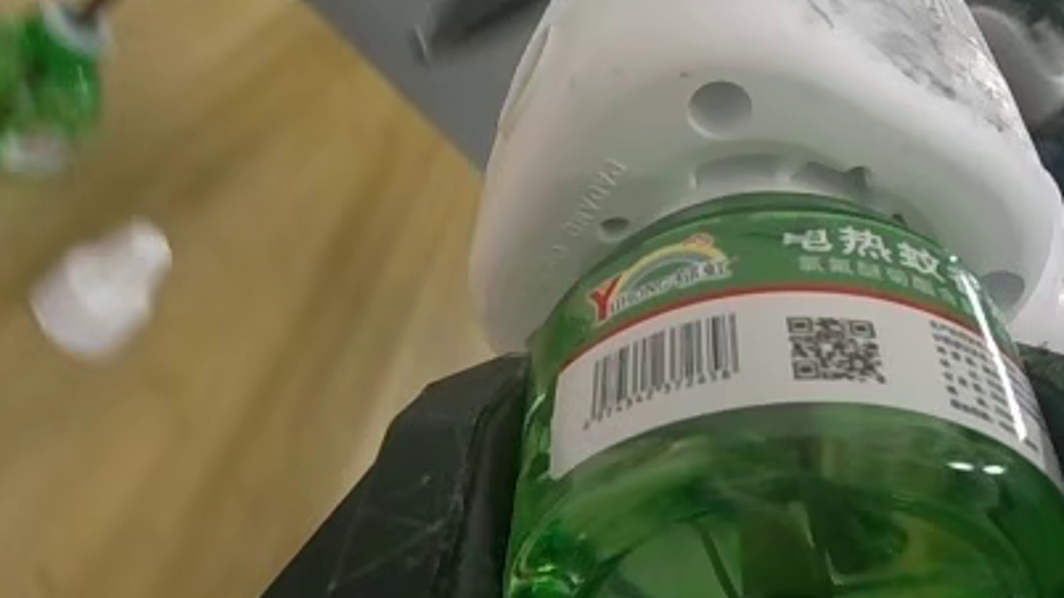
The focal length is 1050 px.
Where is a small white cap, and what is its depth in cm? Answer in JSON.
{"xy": [93, 297], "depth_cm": 32.3}
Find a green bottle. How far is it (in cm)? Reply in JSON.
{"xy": [795, 543], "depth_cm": 6.8}
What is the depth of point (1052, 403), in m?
0.077
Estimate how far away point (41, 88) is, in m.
0.311
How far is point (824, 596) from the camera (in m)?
0.071
